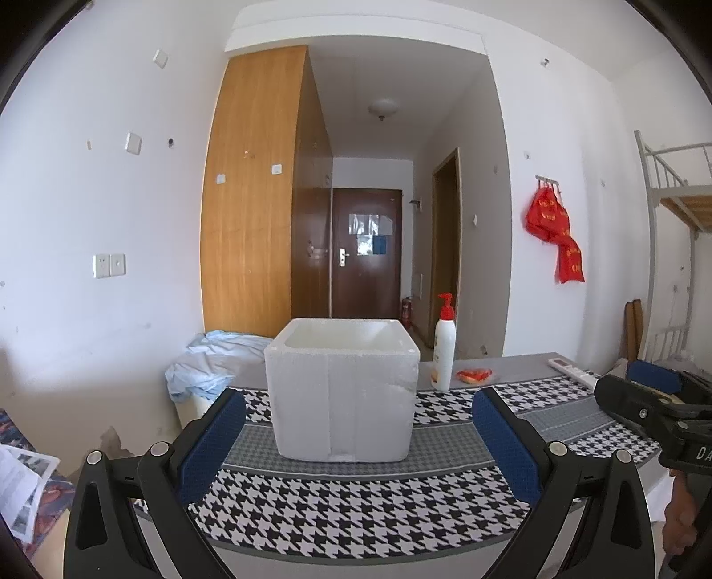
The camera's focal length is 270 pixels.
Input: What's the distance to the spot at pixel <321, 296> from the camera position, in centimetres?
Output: 299.8
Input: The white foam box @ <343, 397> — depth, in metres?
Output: 0.306
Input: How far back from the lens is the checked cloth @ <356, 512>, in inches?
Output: 9.5
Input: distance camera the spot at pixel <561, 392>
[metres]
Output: 0.467
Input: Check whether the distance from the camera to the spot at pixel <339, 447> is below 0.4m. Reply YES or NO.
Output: YES
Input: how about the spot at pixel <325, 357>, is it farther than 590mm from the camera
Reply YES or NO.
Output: NO
